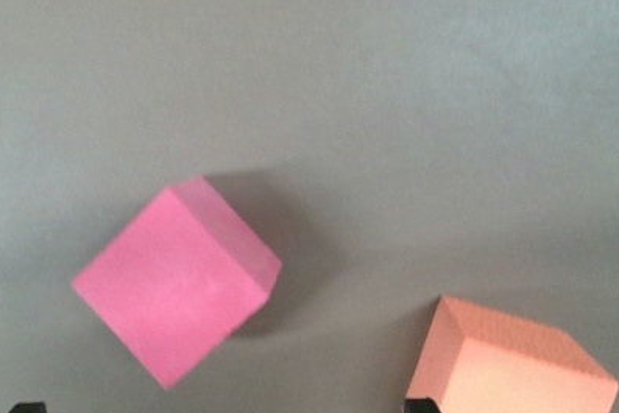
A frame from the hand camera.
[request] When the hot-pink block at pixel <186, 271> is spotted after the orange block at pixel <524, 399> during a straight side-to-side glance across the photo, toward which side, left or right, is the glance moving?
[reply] left
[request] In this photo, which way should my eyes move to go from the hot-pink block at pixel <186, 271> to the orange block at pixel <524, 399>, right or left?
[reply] right
